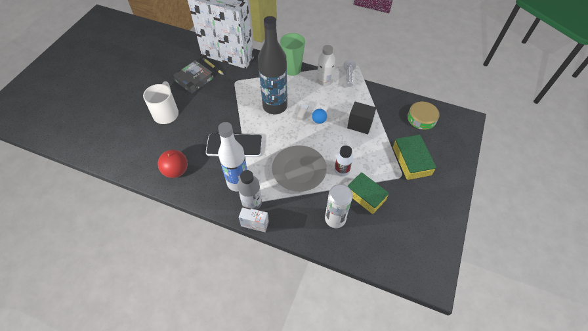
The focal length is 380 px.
- Distance of the bottle located at [326, 66] relative to the ball located at [319, 115]?
- 16.3 cm
- Work out how far the box located at [193, 76] is from the camera's viewpoint.
- 119.9 cm
- how far between the plate located at [299, 168] and the box located at [193, 76]
- 46.5 cm
